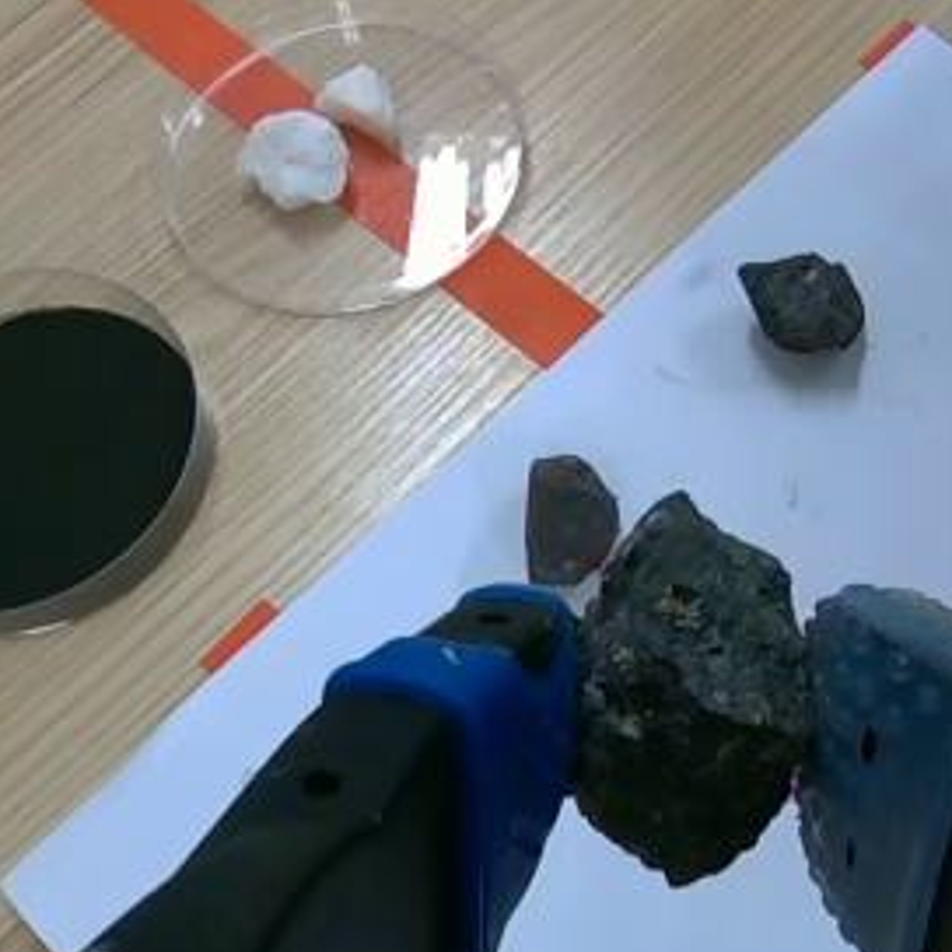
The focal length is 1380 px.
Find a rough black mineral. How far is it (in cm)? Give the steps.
Location: (698, 673)
Edges: (691, 880), (700, 516)
Apparent span = √((700 − 691)² + (880 − 516)²) = 364 px
Physical span ≈ 3.8 cm
Distance = focal length × physical span / apparent span = 1380 × 3.8 / 364 = 14.4 cm
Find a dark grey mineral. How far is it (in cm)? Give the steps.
Location: (572, 526)
Edges: (572, 456), (572, 586)
Apparent span = 586 − 456 = 130 px
Physical span ≈ 2.7 cm
Distance = focal length × physical span / apparent span = 1380 × 2.7 / 130 = 28.7 cm
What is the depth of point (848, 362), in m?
0.30
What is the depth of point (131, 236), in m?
0.33
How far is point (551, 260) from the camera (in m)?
0.32
